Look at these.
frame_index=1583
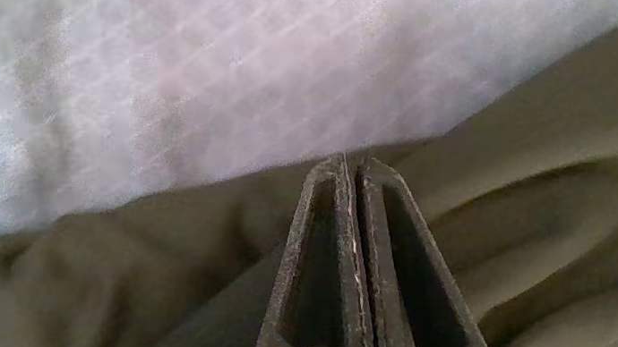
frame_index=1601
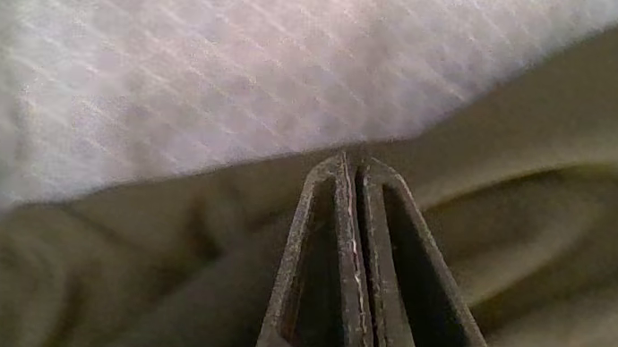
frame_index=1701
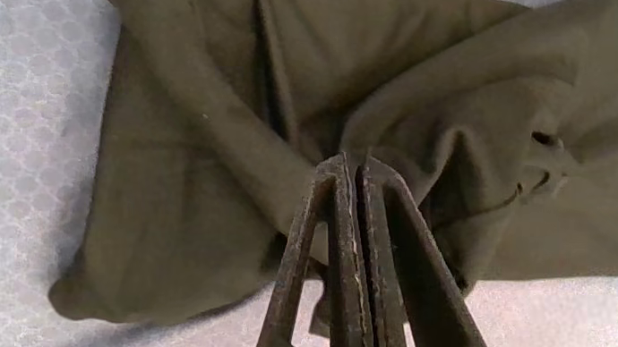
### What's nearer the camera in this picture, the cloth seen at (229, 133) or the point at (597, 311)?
the cloth seen at (229, 133)

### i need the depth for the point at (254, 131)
roughly 18.8 centimetres

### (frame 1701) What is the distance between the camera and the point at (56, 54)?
roughly 19.7 centimetres

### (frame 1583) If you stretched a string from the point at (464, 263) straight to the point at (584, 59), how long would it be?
roughly 7.3 centimetres

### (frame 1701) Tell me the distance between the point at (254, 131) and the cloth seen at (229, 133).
roughly 0.8 centimetres

